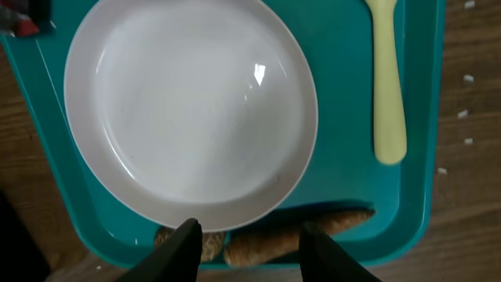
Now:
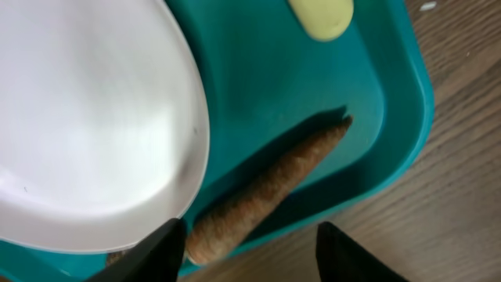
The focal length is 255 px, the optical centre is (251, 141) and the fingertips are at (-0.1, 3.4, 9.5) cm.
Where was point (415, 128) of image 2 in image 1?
[410, 235]
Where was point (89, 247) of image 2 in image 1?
[151, 216]
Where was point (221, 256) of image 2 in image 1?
[252, 265]
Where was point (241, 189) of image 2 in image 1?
[283, 225]
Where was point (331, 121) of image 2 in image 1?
[362, 207]
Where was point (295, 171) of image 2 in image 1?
[329, 229]
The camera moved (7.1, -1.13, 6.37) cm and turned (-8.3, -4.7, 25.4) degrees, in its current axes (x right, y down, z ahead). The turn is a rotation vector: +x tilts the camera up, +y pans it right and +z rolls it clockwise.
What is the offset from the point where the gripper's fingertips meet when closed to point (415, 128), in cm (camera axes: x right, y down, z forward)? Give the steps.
Same point in image 1: (410, 235)
Lens distortion: small
Corrected for the turn = (410, 235) rotated by (8.3, 4.7, -25.4) degrees = (455, 117)
Parallax in x = 455 - 415 = 40 px
Pixels from centre = 455 - 251 = 204 px
Depth = (focal length · move right - pixels from centre · move ahead) / parallax = (255 · 7.1 - 204 · 6.37) / 40 = (1810.5 - 1299.48) / 40 = 511.02 / 40 = 12.8 cm
Right of the camera = (x - centre x) · depth / focal length = (415 - 251) · 12.8 / 255 = 8.2 cm
Down from the camera = (y - centre y) · depth / focal length = (128 - 141) · 12.8 / 255 = -0.7 cm
From the fingertips = (right, down, depth) - fingertips = (8.2, -0.7, 12.8) - (-0.1, 3.4, 9.5) = (8.3, -4.1, 3.3) cm
Would closing now pinch that exact spot? no
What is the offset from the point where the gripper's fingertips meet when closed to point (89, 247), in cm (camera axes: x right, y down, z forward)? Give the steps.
Same point in image 1: (151, 216)
Lens distortion: small
Corrected for the turn = (151, 216) rotated by (8.3, 4.7, -25.4) degrees = (208, 206)
Parallax in x = 208 - 89 = 119 px
Pixels from centre = 208 - 251 = -43 px
Depth = (focal length · move right - pixels from centre · move ahead) / parallax = (255 · 7.1 - (-43) · 6.37) / 119 = (1810.5 - (-273.91)) / 119 = 2084.41 / 119 = 17.5 cm
Right of the camera ≈ -11.2 cm
Down from the camera ≈ 7.4 cm
From the fingertips = (right, down, depth) - fingertips = (-11.2, 7.4, 17.5) - (-0.1, 3.4, 9.5) = (-11.1, 4.0, 8.0) cm
Would closing now pinch that exact spot? no
